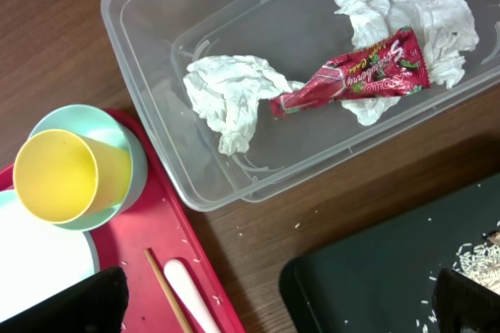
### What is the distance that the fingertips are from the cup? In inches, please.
10.7

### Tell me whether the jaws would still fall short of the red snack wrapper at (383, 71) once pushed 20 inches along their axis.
no

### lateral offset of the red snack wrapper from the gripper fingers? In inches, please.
3.4 right

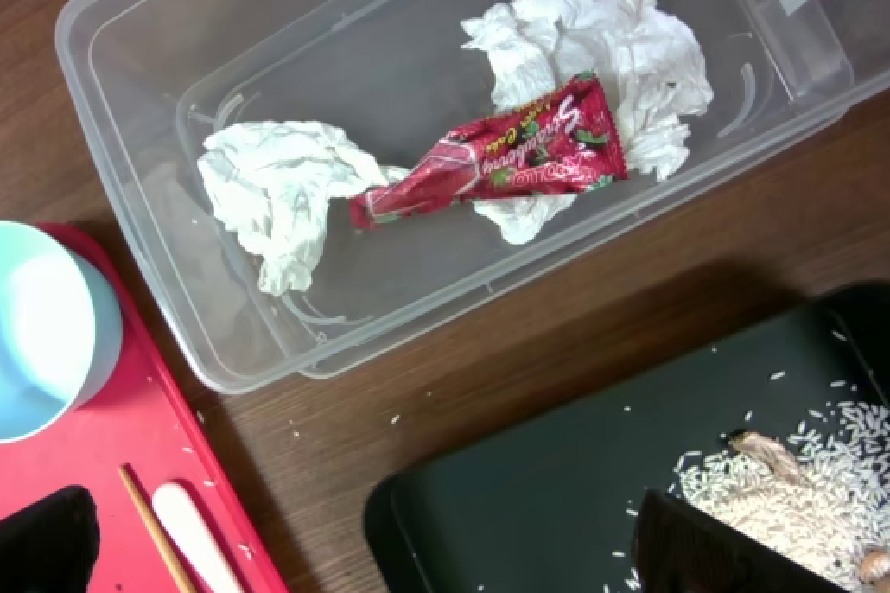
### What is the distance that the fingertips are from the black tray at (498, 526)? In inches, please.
9.1

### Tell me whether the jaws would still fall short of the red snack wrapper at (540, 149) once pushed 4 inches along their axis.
yes

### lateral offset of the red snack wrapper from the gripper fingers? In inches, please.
3.3 right

